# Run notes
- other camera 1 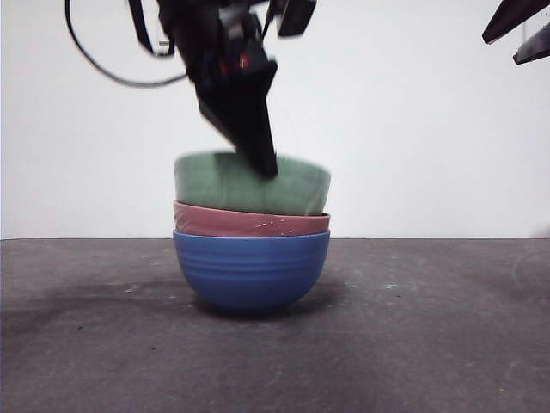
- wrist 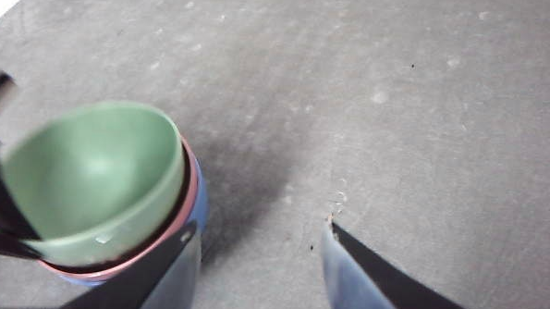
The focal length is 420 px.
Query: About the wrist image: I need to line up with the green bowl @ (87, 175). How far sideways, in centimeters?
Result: 15.7 cm left.
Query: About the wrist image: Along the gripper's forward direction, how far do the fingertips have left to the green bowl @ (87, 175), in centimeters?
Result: Around 23.0 cm.
